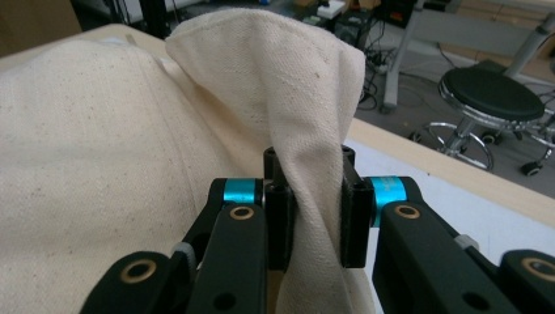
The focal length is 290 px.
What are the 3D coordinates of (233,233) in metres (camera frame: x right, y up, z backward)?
(-0.010, -0.017, -0.064)

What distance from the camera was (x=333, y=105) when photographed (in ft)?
0.296

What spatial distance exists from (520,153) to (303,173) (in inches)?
70.92

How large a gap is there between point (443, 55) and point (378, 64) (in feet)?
2.113

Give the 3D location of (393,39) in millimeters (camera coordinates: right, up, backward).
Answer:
(949, 956, -2316)

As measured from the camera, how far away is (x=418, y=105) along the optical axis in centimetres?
169.4

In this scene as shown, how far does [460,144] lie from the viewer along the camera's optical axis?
1167mm

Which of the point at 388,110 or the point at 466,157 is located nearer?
the point at 466,157

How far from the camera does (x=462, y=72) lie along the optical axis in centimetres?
104.5

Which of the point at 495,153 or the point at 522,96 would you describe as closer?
the point at 522,96

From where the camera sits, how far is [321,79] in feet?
0.297

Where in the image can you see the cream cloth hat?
(98, 170)

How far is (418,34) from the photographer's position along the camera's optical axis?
64.47 inches

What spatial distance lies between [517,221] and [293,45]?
34.9 centimetres

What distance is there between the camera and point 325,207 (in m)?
0.087

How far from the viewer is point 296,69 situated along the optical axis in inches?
3.59

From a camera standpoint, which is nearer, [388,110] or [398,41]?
[388,110]

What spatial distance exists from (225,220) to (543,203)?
0.435m
